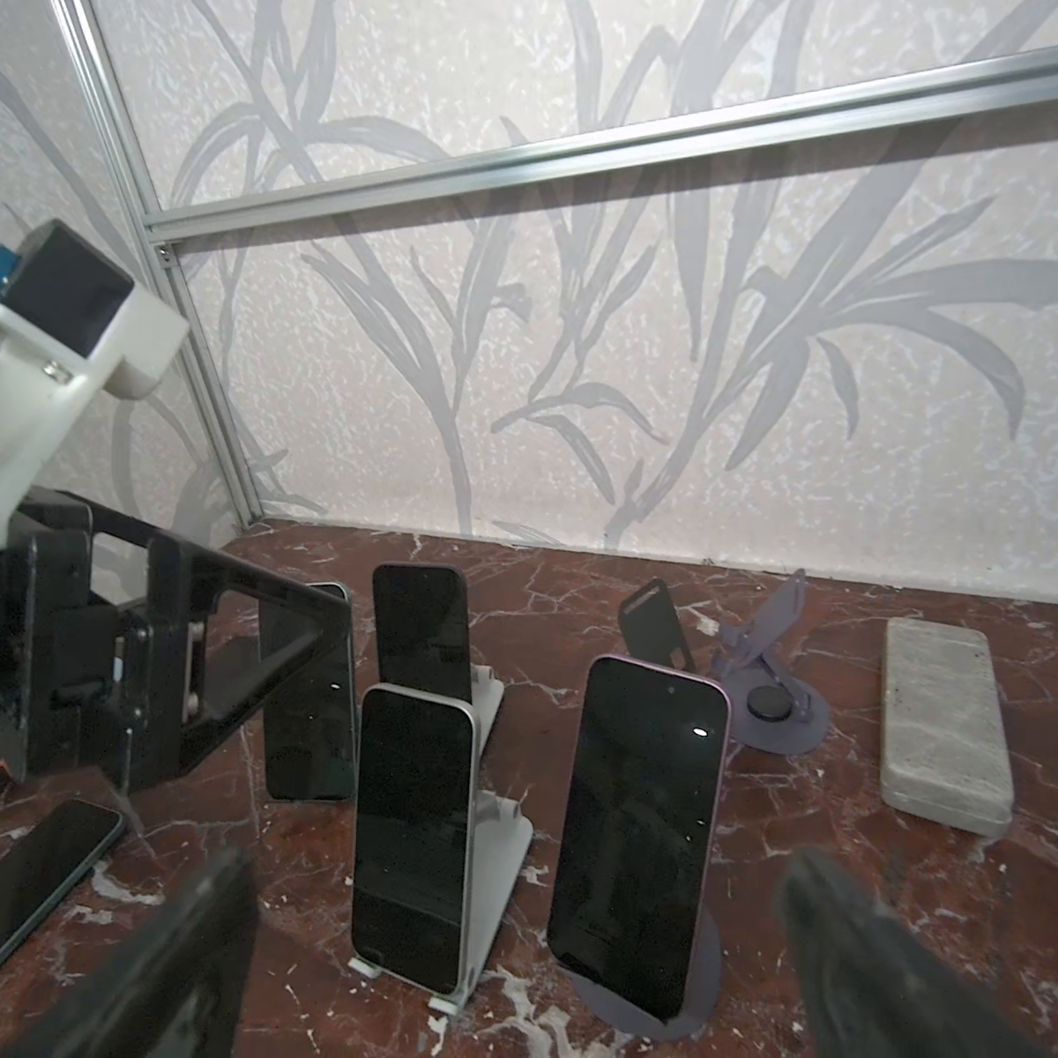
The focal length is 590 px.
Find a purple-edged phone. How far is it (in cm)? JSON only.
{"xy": [652, 718], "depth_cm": 28.5}
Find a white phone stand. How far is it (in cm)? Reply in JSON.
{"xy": [500, 843], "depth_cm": 39.2}
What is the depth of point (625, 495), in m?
0.702
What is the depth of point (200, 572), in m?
0.170
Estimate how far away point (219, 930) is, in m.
0.084
